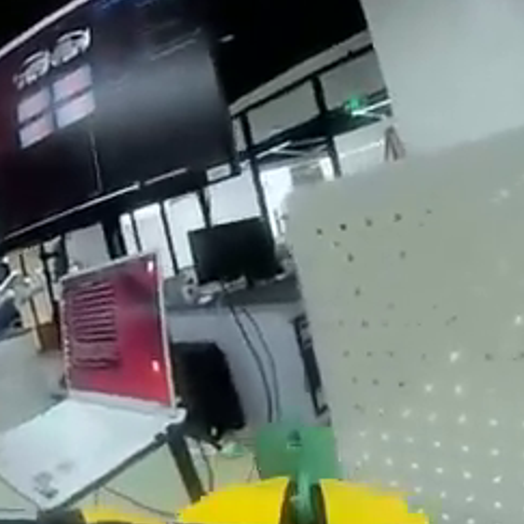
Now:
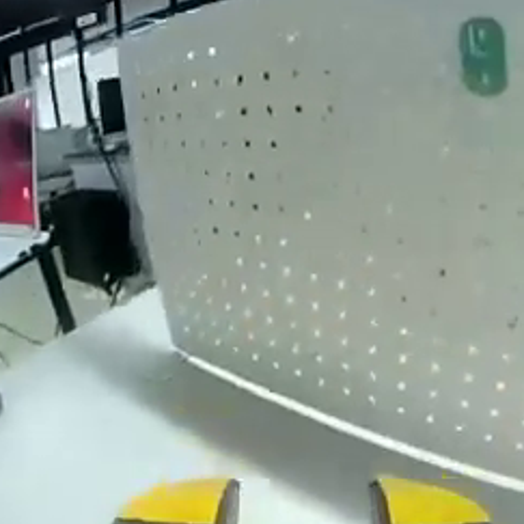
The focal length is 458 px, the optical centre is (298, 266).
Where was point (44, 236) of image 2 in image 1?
[180, 413]
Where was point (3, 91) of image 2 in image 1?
[115, 251]
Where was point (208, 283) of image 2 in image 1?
[422, 474]
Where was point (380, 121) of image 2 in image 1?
out of view
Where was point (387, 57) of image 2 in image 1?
out of view
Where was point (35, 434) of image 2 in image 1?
out of view
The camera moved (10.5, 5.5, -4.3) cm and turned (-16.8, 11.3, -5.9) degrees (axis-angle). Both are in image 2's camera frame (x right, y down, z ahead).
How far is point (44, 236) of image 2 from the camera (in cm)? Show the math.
Same point in image 1: (180, 413)
Lens distortion: too large to triangulate
Estimated depth ≈ 65.5 cm
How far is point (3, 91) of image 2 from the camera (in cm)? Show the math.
Same point in image 1: (115, 251)
Lens distortion: too large to triangulate
Estimated depth ≈ 67.1 cm
